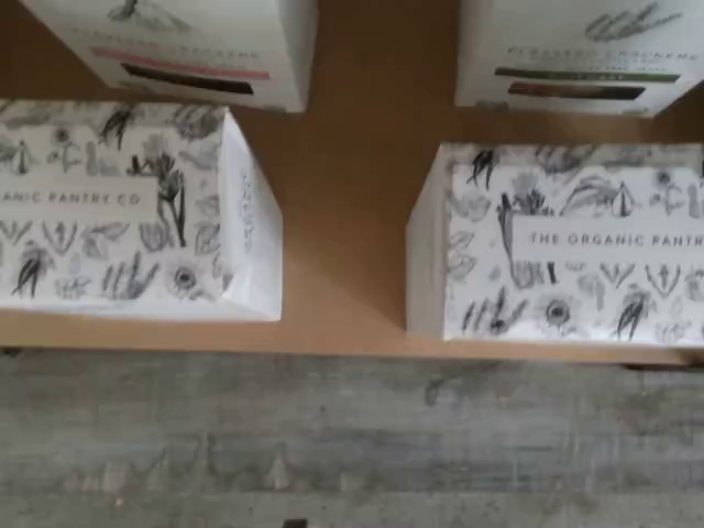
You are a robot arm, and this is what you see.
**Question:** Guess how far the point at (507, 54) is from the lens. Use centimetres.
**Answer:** 32.5 centimetres

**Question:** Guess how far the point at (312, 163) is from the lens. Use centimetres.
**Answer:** 39.8 centimetres

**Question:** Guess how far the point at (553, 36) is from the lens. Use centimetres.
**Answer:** 30.4 centimetres

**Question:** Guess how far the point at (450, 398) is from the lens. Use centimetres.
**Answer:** 46.0 centimetres

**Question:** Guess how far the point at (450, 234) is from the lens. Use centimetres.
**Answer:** 21.0 centimetres

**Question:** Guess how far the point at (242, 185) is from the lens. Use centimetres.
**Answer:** 22.9 centimetres

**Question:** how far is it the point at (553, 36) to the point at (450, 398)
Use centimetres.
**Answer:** 25.0 centimetres

